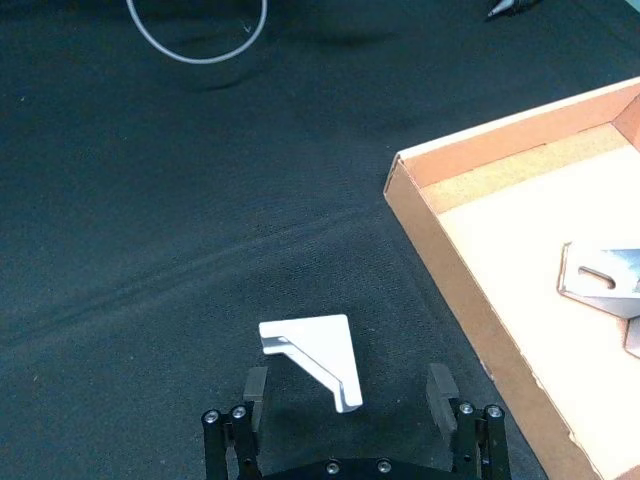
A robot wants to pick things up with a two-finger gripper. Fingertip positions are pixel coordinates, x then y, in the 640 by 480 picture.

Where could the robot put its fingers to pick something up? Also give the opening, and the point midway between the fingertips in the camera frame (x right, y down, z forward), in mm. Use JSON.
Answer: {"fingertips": [[237, 345], [378, 397]], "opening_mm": 72, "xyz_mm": [-6, 63, 190]}

